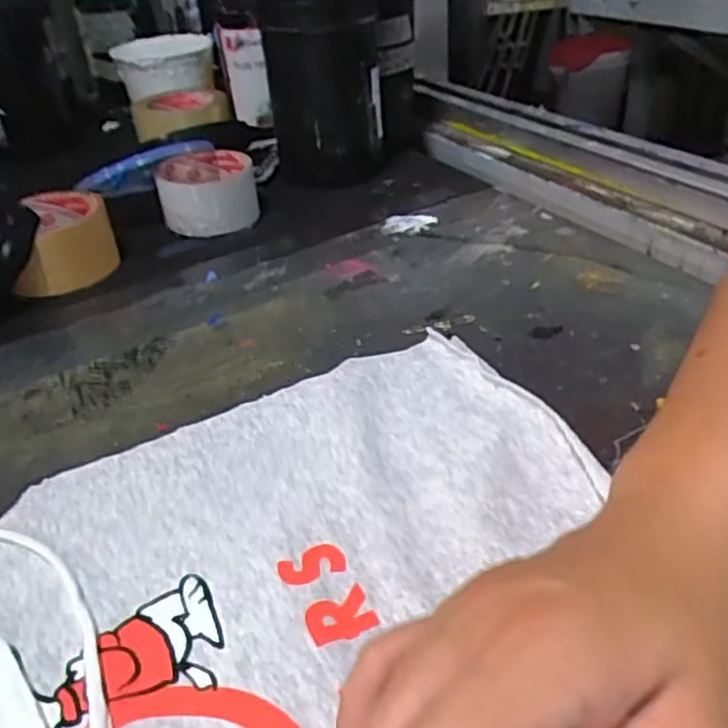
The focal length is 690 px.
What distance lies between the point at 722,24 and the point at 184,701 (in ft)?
4.337

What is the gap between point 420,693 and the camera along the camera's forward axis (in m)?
0.180

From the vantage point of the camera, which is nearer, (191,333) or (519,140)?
(191,333)

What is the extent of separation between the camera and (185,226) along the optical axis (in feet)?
1.899

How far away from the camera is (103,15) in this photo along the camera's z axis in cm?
88.7

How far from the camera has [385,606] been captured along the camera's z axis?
10.83 inches

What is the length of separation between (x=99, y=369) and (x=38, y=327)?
103 millimetres

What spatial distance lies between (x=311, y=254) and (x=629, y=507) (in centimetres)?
36.8

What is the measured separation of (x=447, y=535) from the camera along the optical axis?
299 millimetres

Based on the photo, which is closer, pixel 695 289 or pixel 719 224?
pixel 695 289

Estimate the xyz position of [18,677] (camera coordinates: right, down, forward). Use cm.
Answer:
(-12.9, 11.7, 25.6)

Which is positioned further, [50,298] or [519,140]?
[519,140]

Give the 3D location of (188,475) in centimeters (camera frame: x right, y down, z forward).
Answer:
(-8.7, 5.5, 34.0)

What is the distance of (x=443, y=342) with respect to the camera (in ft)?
1.352

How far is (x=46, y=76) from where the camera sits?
802 mm

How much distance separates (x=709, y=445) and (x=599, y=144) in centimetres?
45.6

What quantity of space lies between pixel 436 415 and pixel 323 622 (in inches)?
5.25

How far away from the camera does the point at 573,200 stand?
597mm

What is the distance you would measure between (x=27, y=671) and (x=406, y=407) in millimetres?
211

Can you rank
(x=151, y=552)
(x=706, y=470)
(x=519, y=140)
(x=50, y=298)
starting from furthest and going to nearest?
(x=519, y=140), (x=50, y=298), (x=151, y=552), (x=706, y=470)

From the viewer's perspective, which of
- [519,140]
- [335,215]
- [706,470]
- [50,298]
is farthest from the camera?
[519,140]

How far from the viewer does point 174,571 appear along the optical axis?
0.965 feet

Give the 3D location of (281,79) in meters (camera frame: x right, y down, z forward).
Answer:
(-0.073, -0.252, 0.610)
